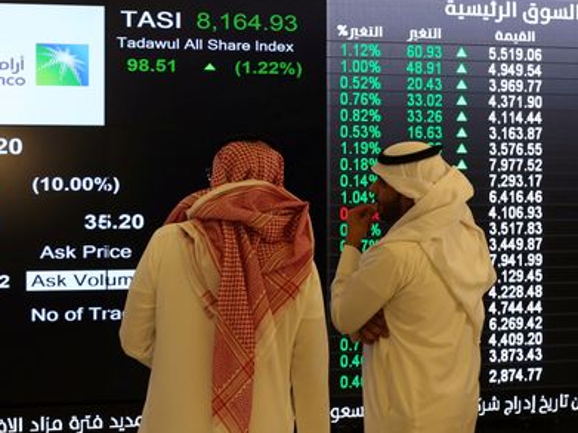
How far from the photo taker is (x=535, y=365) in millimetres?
6791

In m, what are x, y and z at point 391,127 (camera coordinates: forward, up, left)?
(6.57, 0.35, -0.40)

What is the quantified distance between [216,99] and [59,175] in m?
0.67

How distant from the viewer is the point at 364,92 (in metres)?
6.52

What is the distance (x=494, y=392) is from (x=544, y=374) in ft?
0.76

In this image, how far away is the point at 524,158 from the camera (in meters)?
6.75

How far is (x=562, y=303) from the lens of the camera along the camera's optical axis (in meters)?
6.82

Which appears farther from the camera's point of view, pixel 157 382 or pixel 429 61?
pixel 429 61

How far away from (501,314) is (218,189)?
9.05 feet

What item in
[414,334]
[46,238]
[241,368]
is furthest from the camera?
[46,238]

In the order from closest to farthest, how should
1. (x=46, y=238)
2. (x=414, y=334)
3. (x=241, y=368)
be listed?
(x=241, y=368) → (x=414, y=334) → (x=46, y=238)

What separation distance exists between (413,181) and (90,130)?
1663mm

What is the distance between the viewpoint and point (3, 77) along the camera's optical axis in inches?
239

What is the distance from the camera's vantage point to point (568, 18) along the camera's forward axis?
6790 millimetres

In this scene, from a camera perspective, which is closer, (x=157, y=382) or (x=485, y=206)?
(x=157, y=382)

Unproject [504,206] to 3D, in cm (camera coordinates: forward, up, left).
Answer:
(673, 4, -86)

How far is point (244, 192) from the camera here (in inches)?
166

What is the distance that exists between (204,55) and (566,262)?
172 cm

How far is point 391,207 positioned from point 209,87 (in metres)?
1.50

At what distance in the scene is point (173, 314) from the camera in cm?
423

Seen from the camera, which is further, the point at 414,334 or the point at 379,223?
the point at 379,223

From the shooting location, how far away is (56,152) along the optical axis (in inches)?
242

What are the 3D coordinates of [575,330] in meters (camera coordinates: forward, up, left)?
(6.84, -0.46, -1.16)
